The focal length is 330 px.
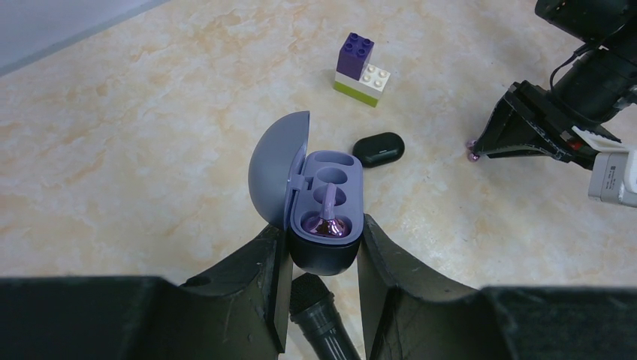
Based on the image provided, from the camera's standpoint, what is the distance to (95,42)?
451 mm

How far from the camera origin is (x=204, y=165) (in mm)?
401

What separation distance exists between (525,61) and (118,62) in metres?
0.590

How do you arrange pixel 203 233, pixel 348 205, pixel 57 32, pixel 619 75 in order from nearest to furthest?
pixel 348 205, pixel 619 75, pixel 203 233, pixel 57 32

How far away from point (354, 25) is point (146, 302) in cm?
52.1

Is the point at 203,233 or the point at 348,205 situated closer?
the point at 348,205

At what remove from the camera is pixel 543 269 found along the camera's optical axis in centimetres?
38.4

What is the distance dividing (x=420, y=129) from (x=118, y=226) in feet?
1.286

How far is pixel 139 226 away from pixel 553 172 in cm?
52.6

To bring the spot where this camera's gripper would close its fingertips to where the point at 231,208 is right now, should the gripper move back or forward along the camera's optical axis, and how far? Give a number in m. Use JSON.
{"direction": "forward", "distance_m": 0.236}

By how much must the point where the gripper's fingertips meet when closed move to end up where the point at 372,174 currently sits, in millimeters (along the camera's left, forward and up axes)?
(-61, 262, 26)

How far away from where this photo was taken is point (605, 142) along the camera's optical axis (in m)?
0.271

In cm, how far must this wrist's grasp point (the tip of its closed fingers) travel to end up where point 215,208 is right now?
26.8

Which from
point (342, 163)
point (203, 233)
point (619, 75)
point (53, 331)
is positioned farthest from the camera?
point (203, 233)

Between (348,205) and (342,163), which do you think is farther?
(342,163)

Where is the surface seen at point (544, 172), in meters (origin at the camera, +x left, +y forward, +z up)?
(-0.294, 0.427, 0.010)

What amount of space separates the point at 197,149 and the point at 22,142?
0.213 meters

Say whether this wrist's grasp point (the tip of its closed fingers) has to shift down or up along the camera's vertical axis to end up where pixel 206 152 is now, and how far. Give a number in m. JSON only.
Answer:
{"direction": "up", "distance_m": 0.054}

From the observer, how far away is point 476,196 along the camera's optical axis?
41.0 centimetres

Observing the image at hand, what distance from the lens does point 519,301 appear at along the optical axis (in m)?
0.033

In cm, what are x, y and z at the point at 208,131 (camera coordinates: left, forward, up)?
(14.8, 41.6, 6.2)

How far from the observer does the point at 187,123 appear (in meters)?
0.418

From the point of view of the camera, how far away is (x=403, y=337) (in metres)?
0.065

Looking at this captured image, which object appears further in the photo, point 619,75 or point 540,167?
point 540,167

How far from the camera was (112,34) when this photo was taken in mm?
457

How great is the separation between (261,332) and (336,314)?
0.266 metres

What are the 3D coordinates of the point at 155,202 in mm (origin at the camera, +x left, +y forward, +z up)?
(199, 382, -27)
